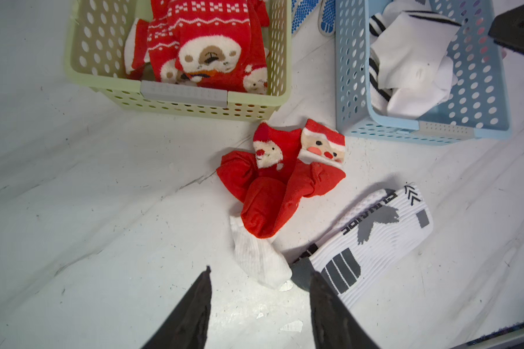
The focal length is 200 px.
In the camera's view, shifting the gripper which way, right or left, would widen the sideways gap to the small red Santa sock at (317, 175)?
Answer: left
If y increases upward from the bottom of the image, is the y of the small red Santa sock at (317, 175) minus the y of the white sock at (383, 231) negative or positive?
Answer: positive
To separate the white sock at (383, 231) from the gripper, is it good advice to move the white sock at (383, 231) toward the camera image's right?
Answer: yes
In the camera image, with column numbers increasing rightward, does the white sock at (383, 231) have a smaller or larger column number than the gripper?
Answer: larger
